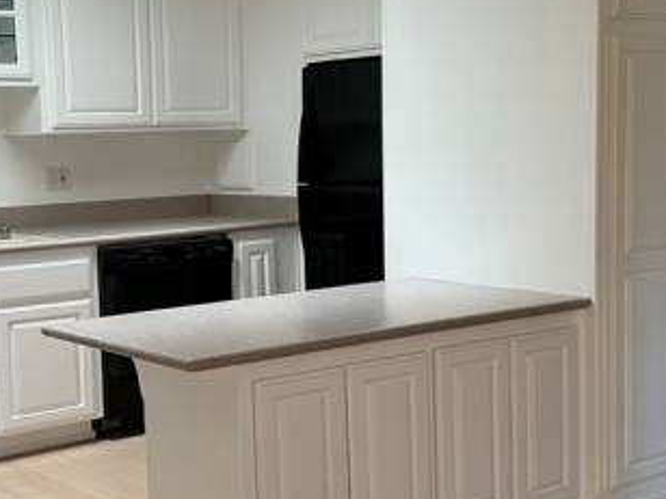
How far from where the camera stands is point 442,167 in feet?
13.4

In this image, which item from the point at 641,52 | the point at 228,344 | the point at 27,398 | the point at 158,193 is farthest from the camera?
the point at 158,193

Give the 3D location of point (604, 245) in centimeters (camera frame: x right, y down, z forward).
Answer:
(84, -1, 373)

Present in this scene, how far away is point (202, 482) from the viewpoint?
10.0 feet

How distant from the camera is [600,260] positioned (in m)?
3.73

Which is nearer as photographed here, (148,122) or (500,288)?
(500,288)

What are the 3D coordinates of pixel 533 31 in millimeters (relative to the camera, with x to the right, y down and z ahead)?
(631, -703, 3770)

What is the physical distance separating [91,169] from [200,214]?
2.18 ft

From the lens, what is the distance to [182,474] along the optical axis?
3.13m

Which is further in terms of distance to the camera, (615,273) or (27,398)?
(27,398)

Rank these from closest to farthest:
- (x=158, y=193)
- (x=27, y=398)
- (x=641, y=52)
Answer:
(x=641, y=52)
(x=27, y=398)
(x=158, y=193)

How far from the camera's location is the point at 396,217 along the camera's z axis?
4273 millimetres

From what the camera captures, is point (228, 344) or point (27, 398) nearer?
point (228, 344)

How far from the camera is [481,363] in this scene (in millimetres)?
3502

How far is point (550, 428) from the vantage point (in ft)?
12.3

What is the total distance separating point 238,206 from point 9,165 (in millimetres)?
1256

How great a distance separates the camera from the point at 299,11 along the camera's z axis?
17.2 ft

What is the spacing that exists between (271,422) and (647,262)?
61.1 inches

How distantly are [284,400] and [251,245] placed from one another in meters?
2.30

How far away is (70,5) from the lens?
4869 mm

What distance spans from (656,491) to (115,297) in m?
2.21

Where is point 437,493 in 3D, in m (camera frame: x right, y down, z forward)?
(0.30, 0.72, 3.42)

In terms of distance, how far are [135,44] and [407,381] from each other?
8.28 ft
